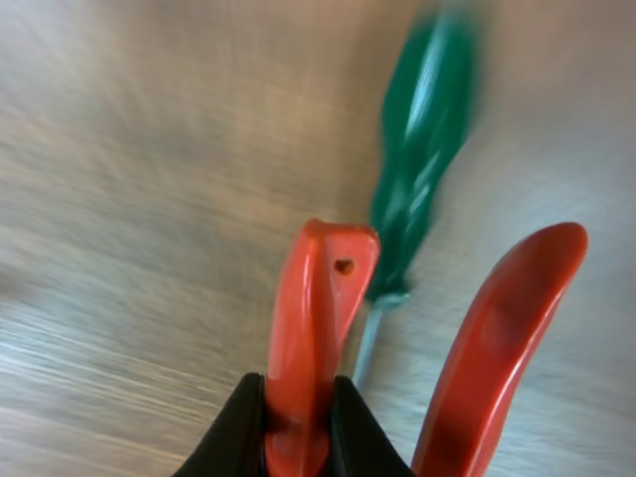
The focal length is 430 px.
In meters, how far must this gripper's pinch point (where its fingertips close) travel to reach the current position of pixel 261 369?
0.039

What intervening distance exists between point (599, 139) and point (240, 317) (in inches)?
4.26

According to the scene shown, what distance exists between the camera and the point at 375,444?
0.209 ft

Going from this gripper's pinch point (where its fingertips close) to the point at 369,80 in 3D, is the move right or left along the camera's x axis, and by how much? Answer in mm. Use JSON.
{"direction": "right", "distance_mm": 18}

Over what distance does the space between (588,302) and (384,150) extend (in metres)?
0.077

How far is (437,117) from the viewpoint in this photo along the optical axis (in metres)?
0.109

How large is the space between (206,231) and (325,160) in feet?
0.124

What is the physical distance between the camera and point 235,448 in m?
0.062

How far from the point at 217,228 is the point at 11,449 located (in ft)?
0.353

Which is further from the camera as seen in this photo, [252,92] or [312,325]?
[252,92]

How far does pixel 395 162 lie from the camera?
0.113 metres

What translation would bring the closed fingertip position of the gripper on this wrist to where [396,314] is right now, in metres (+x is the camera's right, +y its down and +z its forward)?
(0.028, -0.012, 0.033)

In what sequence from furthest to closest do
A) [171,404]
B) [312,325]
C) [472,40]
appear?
[171,404], [472,40], [312,325]

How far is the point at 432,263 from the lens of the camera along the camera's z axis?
0.404ft

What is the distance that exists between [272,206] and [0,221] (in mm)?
75

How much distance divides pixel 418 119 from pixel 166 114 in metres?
0.064

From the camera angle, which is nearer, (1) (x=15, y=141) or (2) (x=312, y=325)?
(2) (x=312, y=325)

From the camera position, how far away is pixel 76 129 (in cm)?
10.7

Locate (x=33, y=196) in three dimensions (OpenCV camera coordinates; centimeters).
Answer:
(-7.7, -1.1, 11.2)

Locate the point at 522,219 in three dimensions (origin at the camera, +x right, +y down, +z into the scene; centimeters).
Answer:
(5.6, -0.5, 12.0)

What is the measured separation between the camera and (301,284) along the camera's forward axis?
2.87 inches

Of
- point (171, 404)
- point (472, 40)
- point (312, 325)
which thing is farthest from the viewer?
point (171, 404)

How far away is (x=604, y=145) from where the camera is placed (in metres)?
0.115

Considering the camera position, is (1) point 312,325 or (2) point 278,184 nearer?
(1) point 312,325

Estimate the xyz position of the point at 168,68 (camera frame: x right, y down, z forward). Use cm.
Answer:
(-3.7, -4.2, 10.4)

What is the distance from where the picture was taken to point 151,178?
11.2 cm

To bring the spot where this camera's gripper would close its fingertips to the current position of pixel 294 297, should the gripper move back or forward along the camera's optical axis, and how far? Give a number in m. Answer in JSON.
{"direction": "back", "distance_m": 0.021}
